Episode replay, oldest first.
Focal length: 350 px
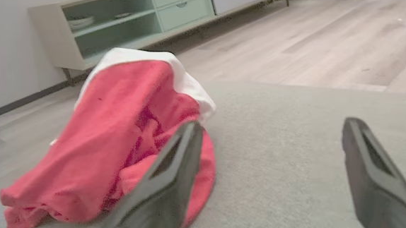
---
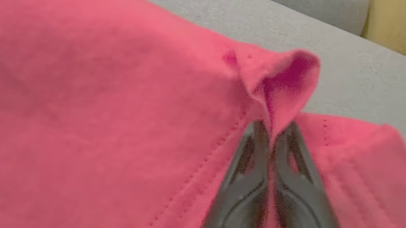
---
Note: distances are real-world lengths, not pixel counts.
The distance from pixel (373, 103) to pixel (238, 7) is 5.7in.
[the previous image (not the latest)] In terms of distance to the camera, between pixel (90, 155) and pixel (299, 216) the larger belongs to pixel (90, 155).
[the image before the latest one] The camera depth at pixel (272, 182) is 11.9in.
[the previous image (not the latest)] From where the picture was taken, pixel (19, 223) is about 14.7in away.
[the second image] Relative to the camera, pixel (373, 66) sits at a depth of 11.8in.
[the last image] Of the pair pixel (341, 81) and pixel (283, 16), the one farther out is pixel (283, 16).
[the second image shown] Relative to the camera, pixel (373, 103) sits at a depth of 10.2in.
